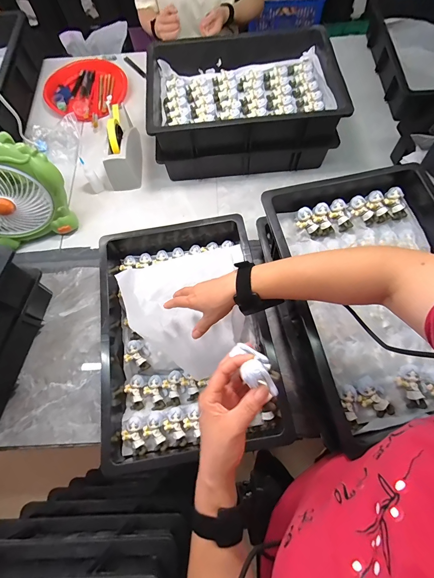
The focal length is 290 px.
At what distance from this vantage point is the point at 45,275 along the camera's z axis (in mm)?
661

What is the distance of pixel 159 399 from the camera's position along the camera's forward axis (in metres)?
0.530

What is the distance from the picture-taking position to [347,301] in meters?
0.340

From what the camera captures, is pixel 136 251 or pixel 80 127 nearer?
pixel 136 251

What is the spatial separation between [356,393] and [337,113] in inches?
21.22

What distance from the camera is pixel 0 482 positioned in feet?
4.224

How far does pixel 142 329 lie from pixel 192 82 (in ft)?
2.096

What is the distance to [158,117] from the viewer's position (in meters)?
0.676

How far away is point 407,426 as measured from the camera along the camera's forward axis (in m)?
0.279

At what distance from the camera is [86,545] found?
1.171 feet

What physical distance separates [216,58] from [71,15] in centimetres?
173.1

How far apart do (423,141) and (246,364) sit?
65.3cm

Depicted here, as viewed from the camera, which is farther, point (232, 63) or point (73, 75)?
point (73, 75)

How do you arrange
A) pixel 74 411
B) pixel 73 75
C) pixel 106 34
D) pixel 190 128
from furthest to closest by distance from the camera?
pixel 106 34
pixel 73 75
pixel 190 128
pixel 74 411

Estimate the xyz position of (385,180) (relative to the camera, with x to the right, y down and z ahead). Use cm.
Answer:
(31.5, -20.4, 53.4)

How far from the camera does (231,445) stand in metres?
0.295

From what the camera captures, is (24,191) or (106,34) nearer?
(24,191)

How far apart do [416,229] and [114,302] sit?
0.587 metres

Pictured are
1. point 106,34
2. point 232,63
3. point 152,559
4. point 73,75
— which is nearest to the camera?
point 152,559

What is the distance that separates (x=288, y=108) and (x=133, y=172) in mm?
398

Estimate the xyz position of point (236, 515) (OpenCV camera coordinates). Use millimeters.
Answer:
(21, 248, 312)

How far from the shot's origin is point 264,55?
72.1cm

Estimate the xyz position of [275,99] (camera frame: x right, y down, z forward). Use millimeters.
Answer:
(140, -454, 685)
